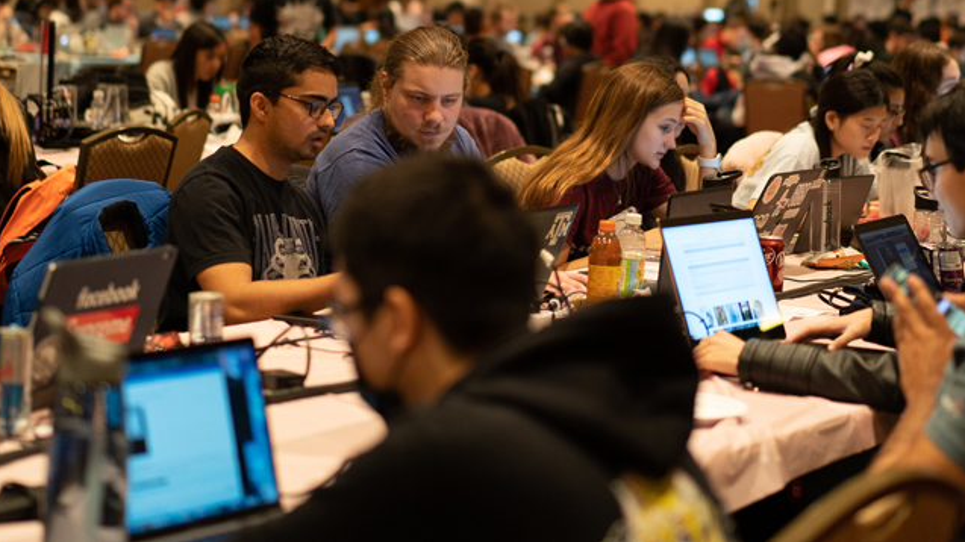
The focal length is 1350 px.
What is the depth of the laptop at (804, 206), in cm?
435.9
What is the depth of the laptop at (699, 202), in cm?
375.4
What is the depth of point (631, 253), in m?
3.596
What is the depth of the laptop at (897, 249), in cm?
348.6
